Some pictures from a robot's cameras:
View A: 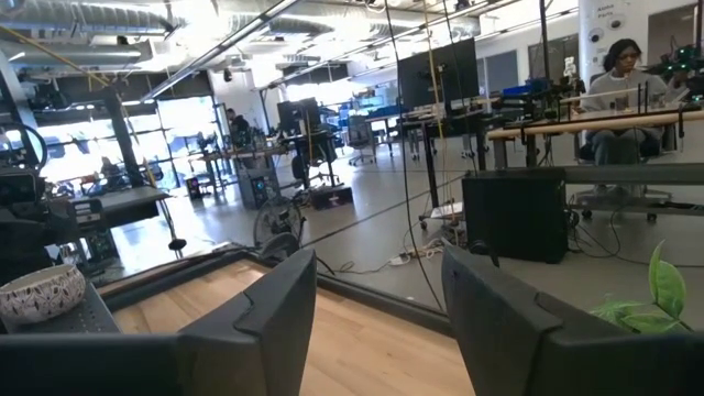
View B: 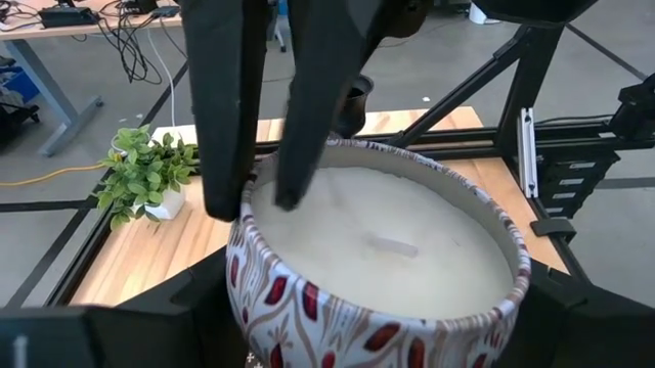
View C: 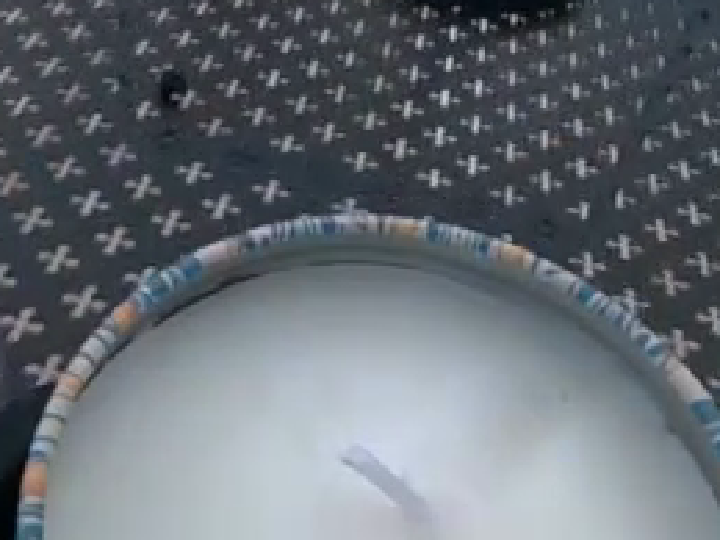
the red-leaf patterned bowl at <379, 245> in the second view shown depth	9cm
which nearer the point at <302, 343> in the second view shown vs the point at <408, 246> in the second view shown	the point at <302, 343> in the second view shown
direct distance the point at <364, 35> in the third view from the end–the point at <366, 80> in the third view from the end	68cm
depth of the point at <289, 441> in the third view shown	8cm
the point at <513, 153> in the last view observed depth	21cm
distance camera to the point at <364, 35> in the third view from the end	528cm
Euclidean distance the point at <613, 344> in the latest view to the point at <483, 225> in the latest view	9cm
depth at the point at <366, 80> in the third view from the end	528cm
